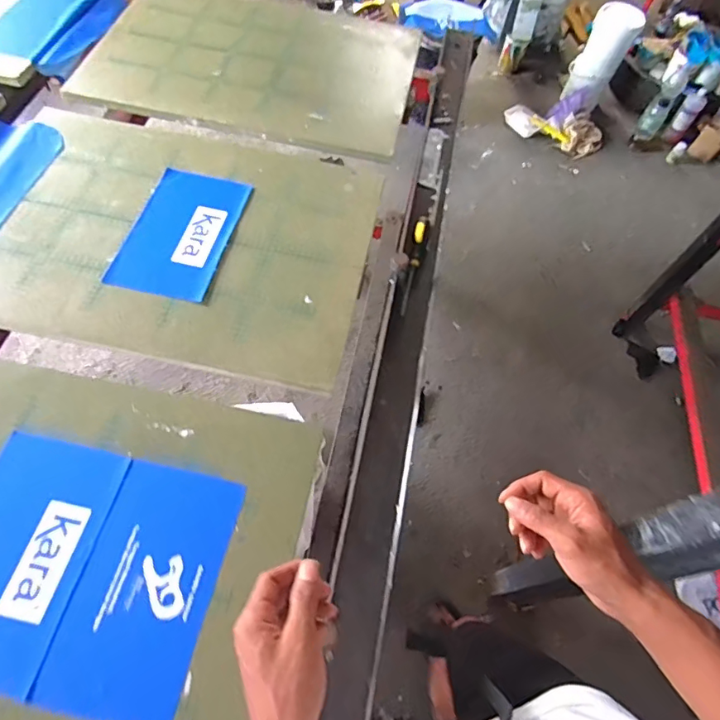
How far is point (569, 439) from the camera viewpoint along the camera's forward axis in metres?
1.576

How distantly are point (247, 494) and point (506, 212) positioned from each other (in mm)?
1683

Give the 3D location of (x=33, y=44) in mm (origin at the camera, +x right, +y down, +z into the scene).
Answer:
(-671, -649, 1003)

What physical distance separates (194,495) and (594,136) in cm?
229.2

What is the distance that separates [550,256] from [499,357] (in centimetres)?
51.0

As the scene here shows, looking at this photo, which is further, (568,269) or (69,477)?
(568,269)

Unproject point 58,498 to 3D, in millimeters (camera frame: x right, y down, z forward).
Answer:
(-361, 166, 585)

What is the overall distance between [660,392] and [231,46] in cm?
164.8

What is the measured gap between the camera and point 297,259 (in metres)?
0.785

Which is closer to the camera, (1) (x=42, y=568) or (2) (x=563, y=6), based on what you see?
(1) (x=42, y=568)

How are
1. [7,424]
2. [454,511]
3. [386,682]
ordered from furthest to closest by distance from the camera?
1. [454,511]
2. [386,682]
3. [7,424]

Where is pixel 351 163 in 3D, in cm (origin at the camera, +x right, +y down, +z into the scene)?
(-1.6, -36.5, 90.7)

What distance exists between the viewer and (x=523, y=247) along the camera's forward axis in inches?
73.87

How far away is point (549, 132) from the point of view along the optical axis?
7.077 ft

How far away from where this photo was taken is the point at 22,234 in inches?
29.96

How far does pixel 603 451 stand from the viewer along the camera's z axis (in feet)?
5.144

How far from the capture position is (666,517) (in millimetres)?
656

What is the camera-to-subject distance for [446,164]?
2.985 ft

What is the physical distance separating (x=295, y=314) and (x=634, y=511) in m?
1.313

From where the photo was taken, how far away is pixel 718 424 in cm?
154.9

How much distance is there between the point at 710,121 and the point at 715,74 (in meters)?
0.172

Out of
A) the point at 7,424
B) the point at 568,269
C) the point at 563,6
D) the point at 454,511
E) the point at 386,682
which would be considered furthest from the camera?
the point at 563,6
